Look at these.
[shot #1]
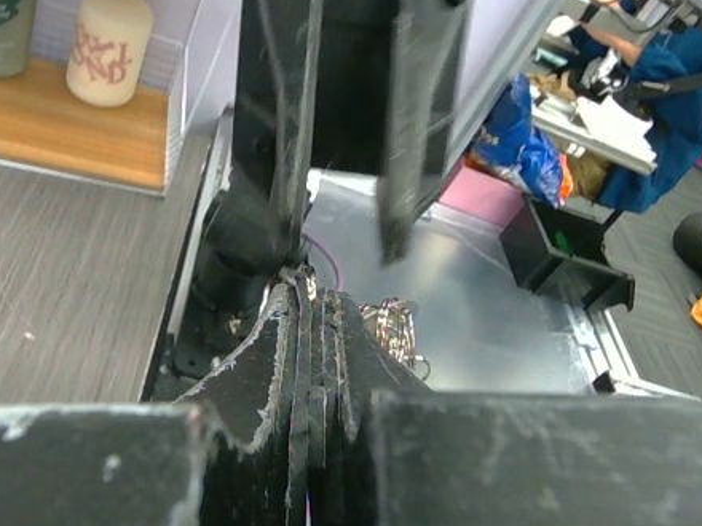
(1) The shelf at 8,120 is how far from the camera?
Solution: 2.0 ft
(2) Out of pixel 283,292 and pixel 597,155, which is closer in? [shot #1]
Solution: pixel 283,292
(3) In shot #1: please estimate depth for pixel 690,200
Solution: 12.9 ft
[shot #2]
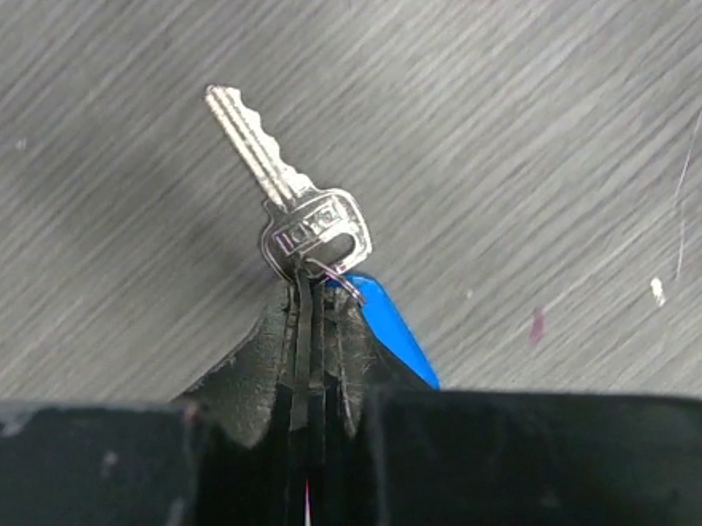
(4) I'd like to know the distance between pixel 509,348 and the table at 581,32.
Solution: 0.3 ft
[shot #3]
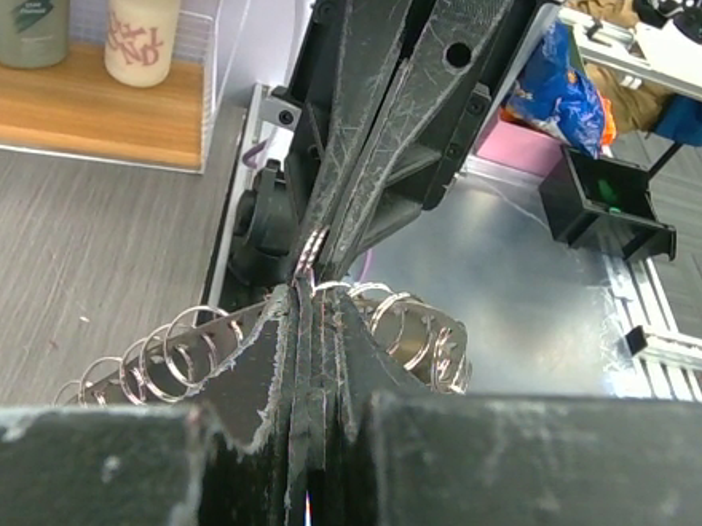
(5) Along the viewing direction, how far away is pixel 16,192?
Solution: 2.0 ft
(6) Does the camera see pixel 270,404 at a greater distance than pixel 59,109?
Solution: no
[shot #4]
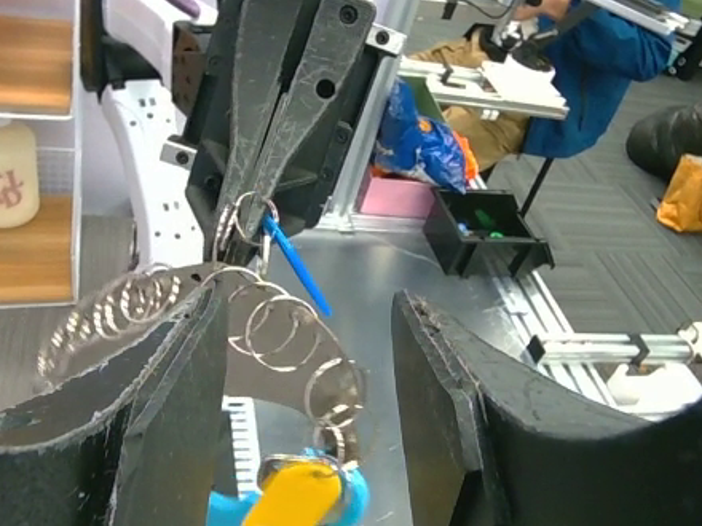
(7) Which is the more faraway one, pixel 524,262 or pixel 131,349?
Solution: pixel 524,262
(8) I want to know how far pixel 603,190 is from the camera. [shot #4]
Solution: 10.2 ft
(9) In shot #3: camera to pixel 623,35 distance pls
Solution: 4.4 ft
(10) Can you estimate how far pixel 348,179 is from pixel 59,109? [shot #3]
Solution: 2.0 ft
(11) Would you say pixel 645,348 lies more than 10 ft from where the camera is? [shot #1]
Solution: no
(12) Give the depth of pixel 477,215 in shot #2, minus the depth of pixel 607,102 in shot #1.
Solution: -4.0 ft
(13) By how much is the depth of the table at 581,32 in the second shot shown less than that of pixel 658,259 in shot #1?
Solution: 9.8 ft
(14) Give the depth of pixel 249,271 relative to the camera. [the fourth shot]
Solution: 0.6 ft
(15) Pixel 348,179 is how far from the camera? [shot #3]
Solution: 0.6 ft
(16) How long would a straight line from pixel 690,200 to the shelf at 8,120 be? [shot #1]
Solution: 13.5 ft
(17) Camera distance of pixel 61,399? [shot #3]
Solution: 1.7 ft
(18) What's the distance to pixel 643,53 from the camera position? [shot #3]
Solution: 4.2 ft
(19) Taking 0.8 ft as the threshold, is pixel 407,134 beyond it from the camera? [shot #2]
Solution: no
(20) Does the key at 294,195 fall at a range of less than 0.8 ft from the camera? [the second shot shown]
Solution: yes
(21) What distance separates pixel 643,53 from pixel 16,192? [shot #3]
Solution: 4.0 ft
